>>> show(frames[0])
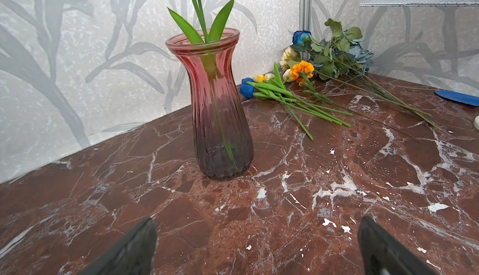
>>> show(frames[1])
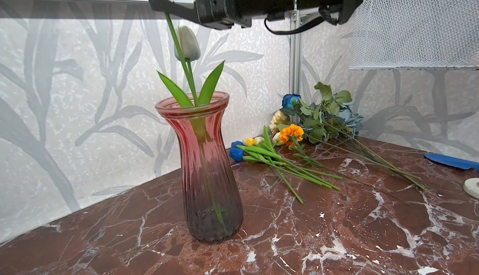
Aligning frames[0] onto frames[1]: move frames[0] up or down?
down
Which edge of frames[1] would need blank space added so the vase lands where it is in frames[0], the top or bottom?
bottom
